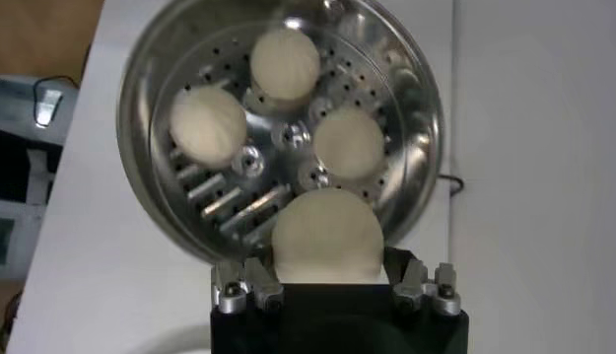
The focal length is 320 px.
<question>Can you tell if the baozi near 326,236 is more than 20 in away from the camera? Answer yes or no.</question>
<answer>No.</answer>
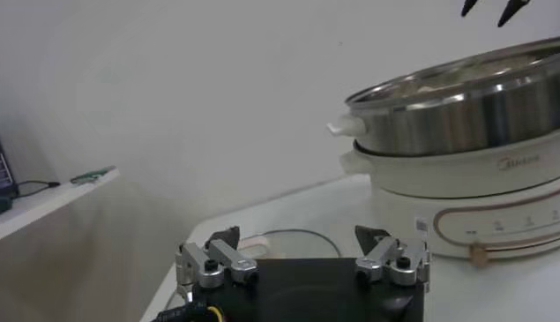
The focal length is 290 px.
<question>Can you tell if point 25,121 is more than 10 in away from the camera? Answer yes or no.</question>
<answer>Yes.</answer>
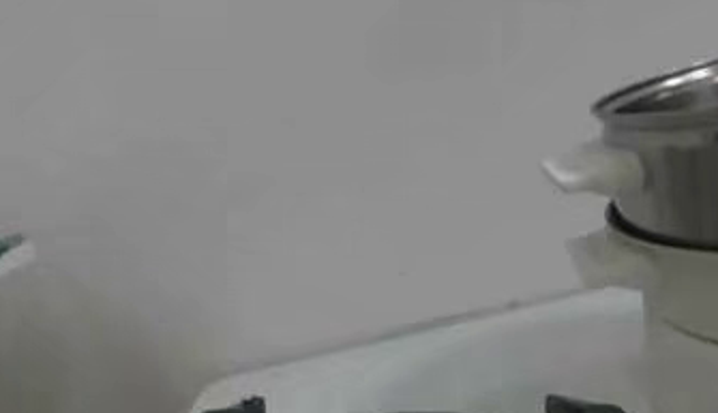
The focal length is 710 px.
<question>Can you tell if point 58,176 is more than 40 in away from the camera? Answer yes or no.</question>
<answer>No.</answer>
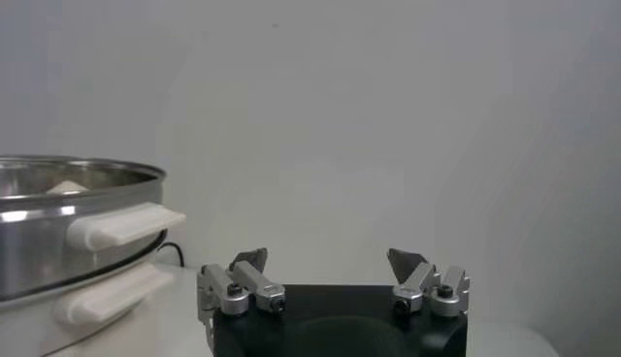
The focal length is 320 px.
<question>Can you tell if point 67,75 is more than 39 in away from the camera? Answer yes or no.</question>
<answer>No.</answer>
